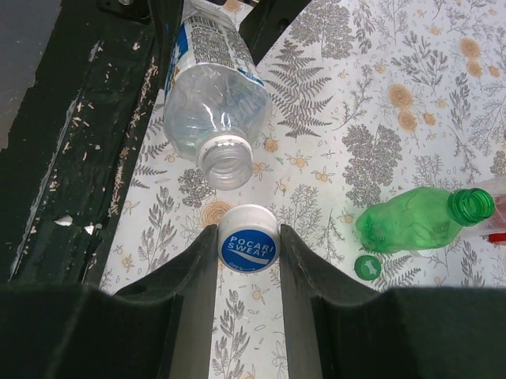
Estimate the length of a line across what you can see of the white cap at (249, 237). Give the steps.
Physical size ≈ 3.0 cm
Opposite edges: (249, 204), (249, 272)
Size in pixels = 272 − 204 = 68 px
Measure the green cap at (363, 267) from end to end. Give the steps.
Physical size ≈ 3.1 cm
Opposite edges: (354, 267), (380, 267)
Size in pixels = 380 − 354 = 26 px
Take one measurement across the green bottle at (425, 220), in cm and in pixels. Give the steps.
Physical size ≈ 5.9 cm
Opposite edges: (422, 187), (428, 248)
Size in pixels = √((428 − 422)² + (248 − 187)²) = 61 px
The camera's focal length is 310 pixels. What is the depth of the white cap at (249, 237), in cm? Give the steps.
Depth = focal length × physical size / size in pixels = 310 × 3.0 / 68 = 13.7 cm
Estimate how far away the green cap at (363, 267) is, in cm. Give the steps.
Depth = focal length × physical size / size in pixels = 310 × 3.1 / 26 = 37.0 cm
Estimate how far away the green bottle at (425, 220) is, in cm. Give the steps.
Depth = focal length × physical size / size in pixels = 310 × 5.9 / 61 = 30.0 cm
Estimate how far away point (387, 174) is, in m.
0.422
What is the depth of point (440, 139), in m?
0.454
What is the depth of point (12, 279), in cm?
31.3
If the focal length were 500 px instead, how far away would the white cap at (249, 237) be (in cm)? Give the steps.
Depth = focal length × physical size / size in pixels = 500 × 3.0 / 68 = 22.1 cm
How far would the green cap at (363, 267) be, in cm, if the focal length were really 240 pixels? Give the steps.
Depth = focal length × physical size / size in pixels = 240 × 3.1 / 26 = 28.6 cm
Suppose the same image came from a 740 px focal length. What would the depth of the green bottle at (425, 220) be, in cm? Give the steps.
Depth = focal length × physical size / size in pixels = 740 × 5.9 / 61 = 71.6 cm
